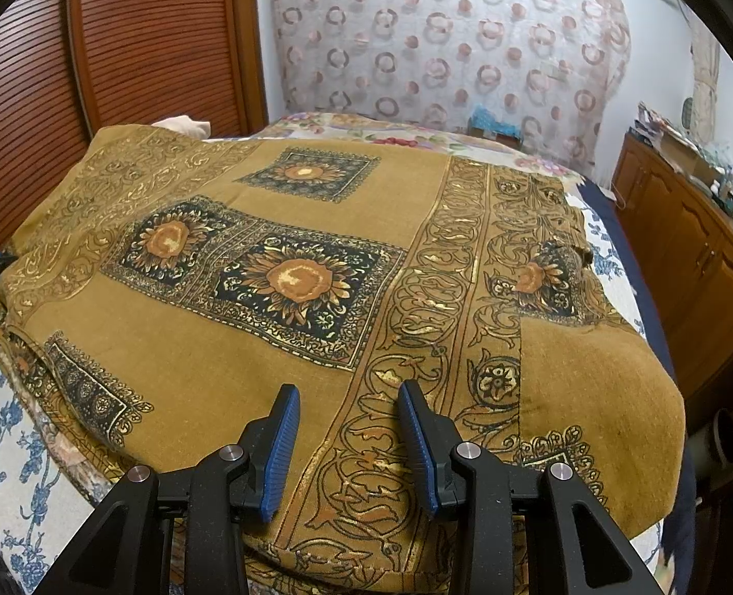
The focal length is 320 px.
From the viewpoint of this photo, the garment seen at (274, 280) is 16.4 cm away.
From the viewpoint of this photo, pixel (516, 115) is 154.3 cm away.
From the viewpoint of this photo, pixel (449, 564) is 6.9 cm away.
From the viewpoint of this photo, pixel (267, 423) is 8.9 cm away.
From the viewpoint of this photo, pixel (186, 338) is 13.3 cm away.
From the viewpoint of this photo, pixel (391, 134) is 119.0 cm away.
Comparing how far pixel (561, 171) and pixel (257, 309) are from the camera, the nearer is pixel (257, 309).
